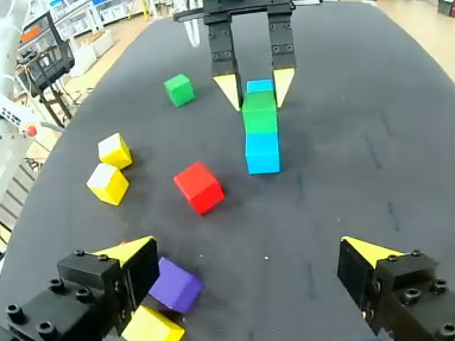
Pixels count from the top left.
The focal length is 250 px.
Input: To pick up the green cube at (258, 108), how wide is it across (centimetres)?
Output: It measures about 2.9 centimetres.
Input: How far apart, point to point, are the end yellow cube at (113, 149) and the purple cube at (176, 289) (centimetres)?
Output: ~17.7 centimetres
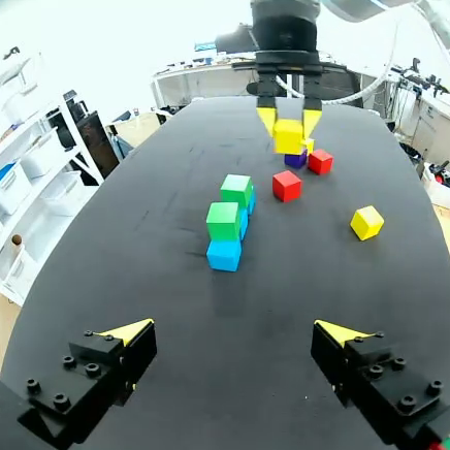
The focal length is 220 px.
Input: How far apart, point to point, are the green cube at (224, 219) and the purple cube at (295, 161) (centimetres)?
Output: ~20.9 centimetres
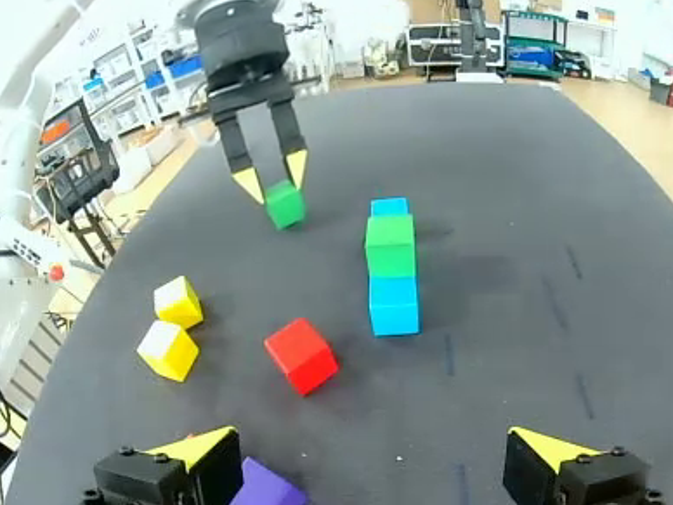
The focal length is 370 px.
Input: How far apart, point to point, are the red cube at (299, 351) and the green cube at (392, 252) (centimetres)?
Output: ~8.2 centimetres
